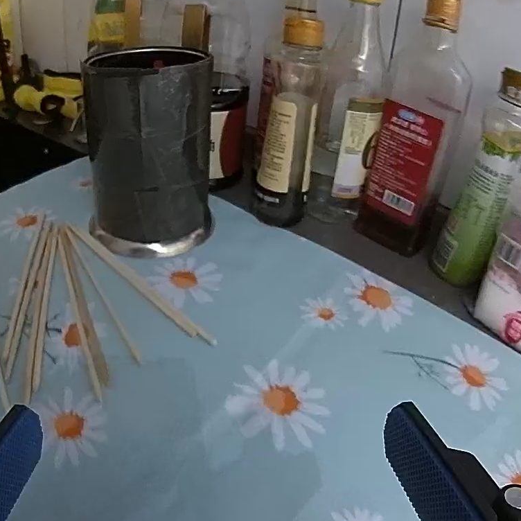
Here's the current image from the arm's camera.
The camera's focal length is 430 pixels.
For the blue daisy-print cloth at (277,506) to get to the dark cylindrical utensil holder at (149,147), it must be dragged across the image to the left.
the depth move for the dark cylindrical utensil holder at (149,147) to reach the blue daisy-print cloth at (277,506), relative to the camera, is closer
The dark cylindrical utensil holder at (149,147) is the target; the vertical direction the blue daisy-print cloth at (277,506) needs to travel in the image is up.
